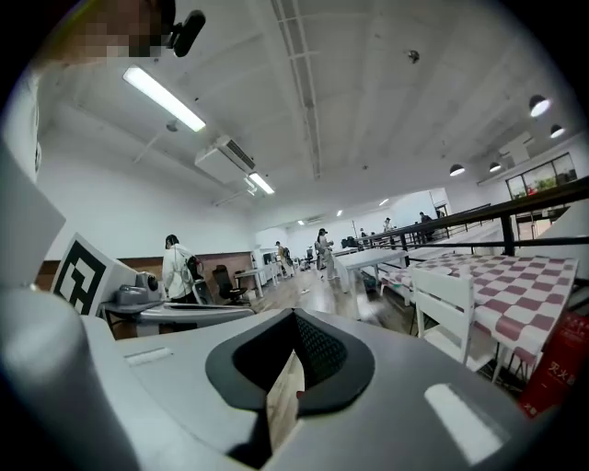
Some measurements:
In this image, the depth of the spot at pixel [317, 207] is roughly 426.9 cm.
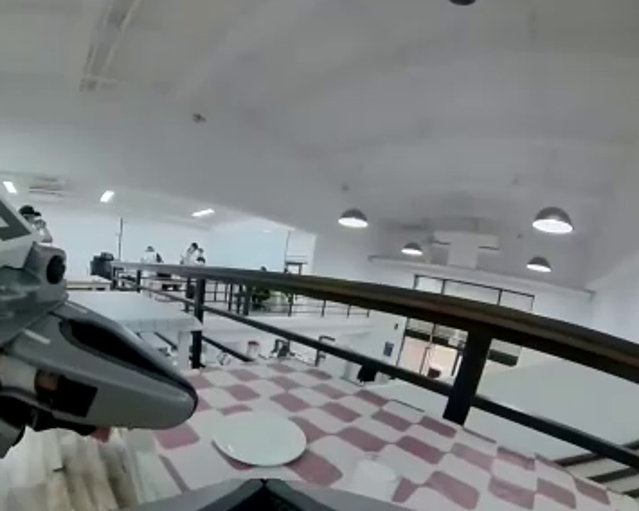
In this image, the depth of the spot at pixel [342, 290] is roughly 83.1 cm.
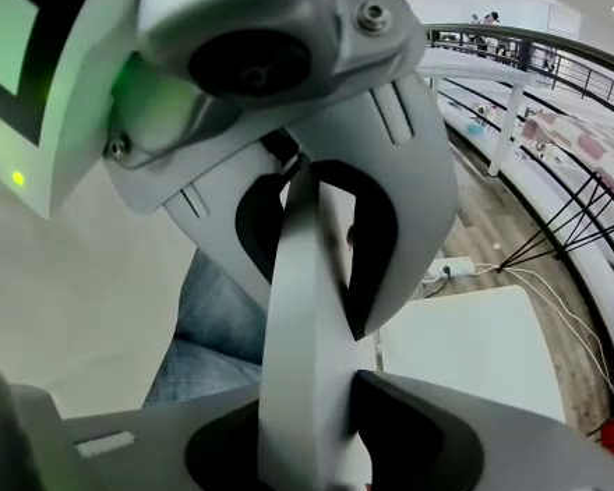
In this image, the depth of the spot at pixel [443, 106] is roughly 182.0 cm.
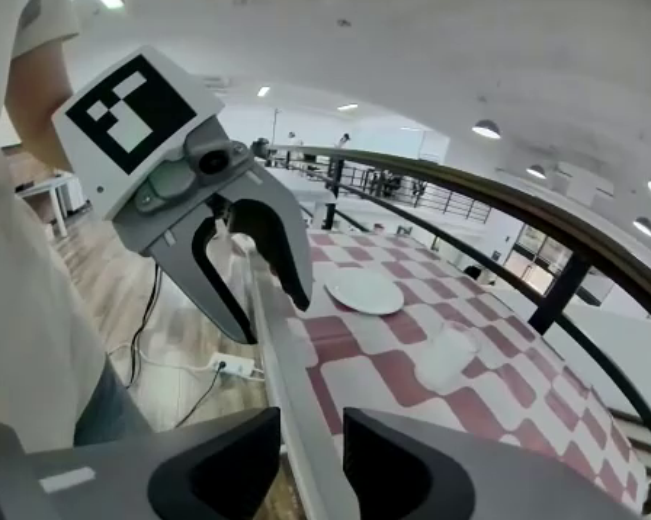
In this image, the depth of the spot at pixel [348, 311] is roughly 35.1 cm.
